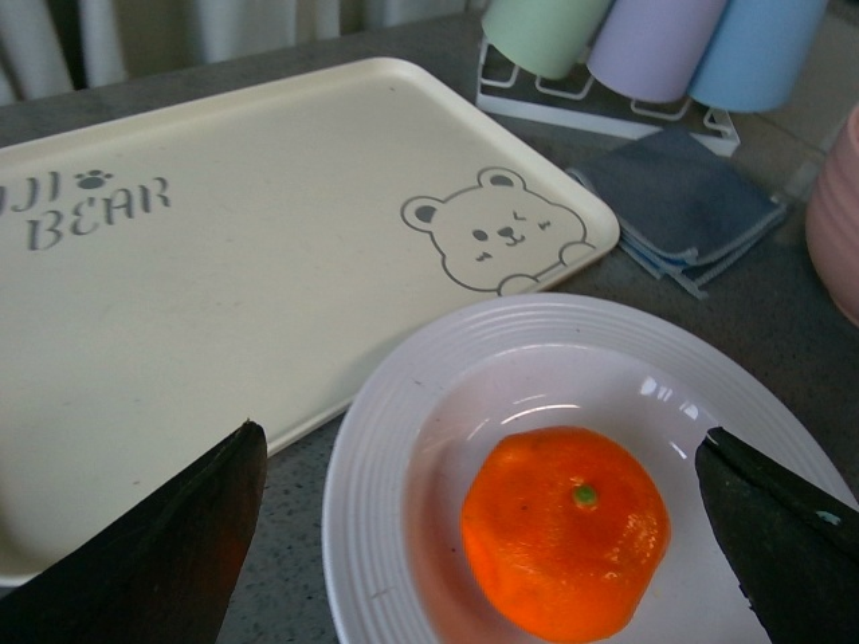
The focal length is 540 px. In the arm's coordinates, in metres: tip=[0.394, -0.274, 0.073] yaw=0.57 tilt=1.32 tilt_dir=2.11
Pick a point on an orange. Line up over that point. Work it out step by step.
Orange: at (565, 523)
Spot straight below the gripper: (412, 621)
Error right in the picture ~ 0.046 m
Error up in the picture ~ 0.022 m
Picture right, in the arm's axes = (cos(yaw), sin(yaw)) = (cos(0.57), sin(0.57)) = (0.842, 0.540)
Picture up, in the arm's axes = (-sin(yaw), cos(yaw)) = (-0.540, 0.842)
Move = error right * picture right + error up * picture up = 0.046 * (0.842, 0.540) + 0.022 * (-0.540, 0.842) = (0.027, 0.043) m
Target = tip + move = (0.394, -0.274) + (0.027, 0.043) = (0.421, -0.231) m
Distance to move = sqrt(0.027**2 + 0.043**2) = 0.051 m
Lined up to begin with (within 0.02 m)? 0.051 >= 0.02, so no
